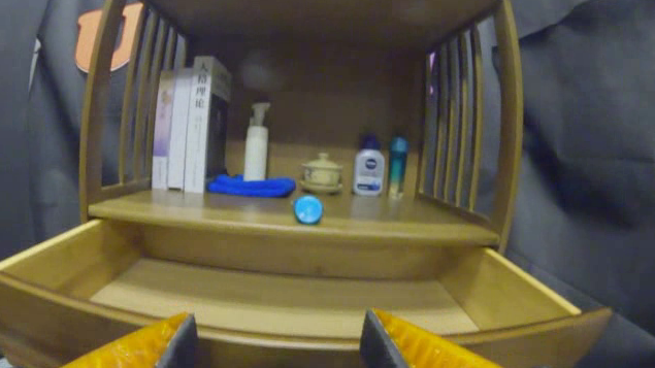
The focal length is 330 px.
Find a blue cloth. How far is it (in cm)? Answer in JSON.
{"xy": [264, 189], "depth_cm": 56.0}
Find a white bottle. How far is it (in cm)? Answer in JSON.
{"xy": [256, 139], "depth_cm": 65.1}
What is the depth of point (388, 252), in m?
0.469
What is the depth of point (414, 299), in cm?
40.6
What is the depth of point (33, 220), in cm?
95.0
